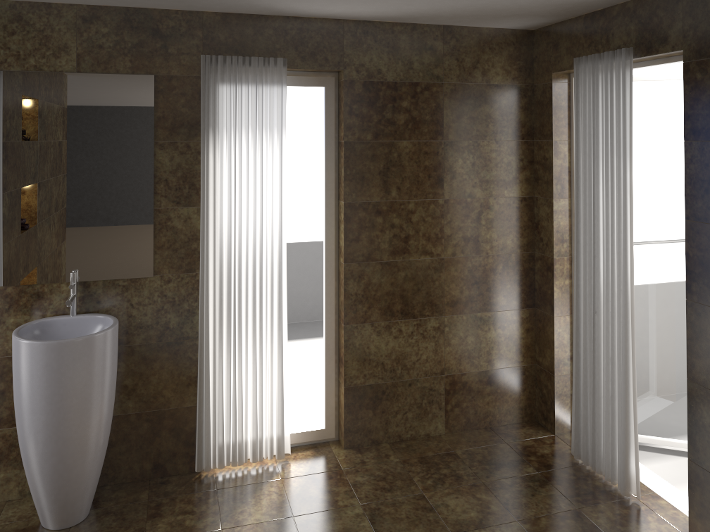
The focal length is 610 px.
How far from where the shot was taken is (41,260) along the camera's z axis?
3152 millimetres

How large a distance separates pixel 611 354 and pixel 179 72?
107 inches

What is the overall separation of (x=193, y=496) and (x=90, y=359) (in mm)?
936

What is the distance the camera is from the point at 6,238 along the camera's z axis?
10.1ft

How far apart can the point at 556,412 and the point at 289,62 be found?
8.69 feet

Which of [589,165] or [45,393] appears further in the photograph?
[589,165]

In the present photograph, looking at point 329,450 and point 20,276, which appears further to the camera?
point 329,450

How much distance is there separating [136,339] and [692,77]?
3019 mm

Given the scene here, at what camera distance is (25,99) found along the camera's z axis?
2965mm

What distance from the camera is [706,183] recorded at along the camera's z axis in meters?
2.63

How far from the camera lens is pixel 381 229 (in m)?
3.65

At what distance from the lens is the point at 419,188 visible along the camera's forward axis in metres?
3.67

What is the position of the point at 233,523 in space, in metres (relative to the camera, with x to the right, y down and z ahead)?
(-0.57, 1.17, 3.19)

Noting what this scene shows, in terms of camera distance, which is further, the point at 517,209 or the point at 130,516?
the point at 517,209

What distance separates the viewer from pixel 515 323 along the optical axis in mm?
4027

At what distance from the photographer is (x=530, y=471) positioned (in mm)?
3610

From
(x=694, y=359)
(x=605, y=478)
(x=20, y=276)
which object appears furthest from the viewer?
(x=605, y=478)

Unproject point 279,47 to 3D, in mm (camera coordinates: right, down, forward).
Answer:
(-426, -1215, 3267)

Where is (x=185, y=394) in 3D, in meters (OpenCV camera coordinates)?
(-0.91, 0.67, 3.51)

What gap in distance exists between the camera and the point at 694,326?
2.83 m

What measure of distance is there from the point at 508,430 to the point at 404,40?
248 cm

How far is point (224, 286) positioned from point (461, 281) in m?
1.43

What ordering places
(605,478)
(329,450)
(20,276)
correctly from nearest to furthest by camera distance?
1. (20,276)
2. (605,478)
3. (329,450)
